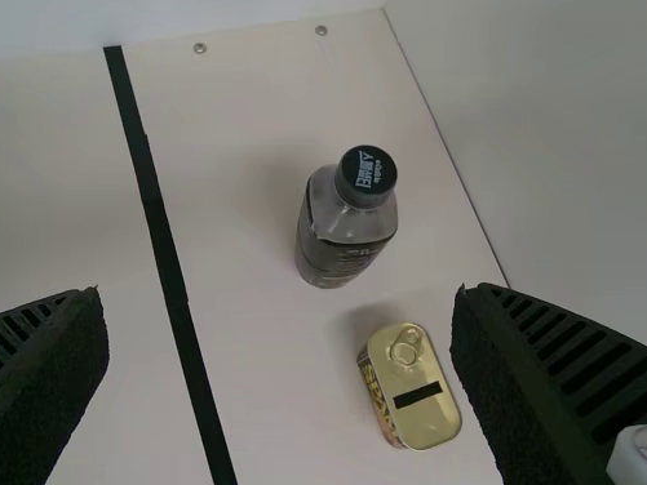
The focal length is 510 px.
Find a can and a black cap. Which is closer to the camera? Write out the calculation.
Can: pixel (420, 417), depth ≈ 40.0 cm
Black cap: pixel (364, 174), depth ≈ 33.1 cm
Depths: 33.1 < 40.0
Answer: black cap
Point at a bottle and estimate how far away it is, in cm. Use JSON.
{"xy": [348, 219], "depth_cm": 35.3}
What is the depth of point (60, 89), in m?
0.50
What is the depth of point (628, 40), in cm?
32.4
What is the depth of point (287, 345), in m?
0.45
